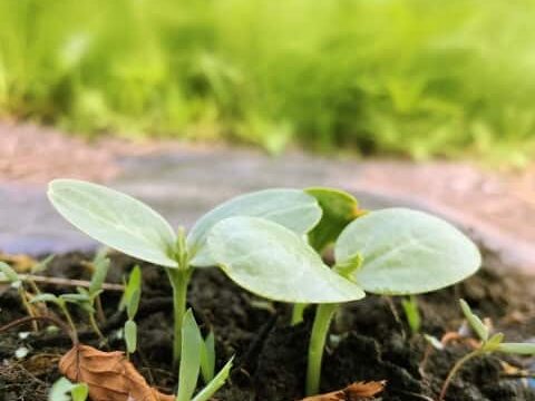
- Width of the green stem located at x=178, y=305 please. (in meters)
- 0.003 m.
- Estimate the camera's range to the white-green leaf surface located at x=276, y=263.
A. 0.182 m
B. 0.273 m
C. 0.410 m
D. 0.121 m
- B.
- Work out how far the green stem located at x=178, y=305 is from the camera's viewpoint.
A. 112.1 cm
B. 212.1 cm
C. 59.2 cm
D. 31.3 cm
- D.
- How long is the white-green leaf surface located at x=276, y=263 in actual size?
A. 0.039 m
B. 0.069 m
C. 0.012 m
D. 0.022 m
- A.
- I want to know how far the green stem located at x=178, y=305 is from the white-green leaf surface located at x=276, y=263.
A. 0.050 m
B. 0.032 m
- A.
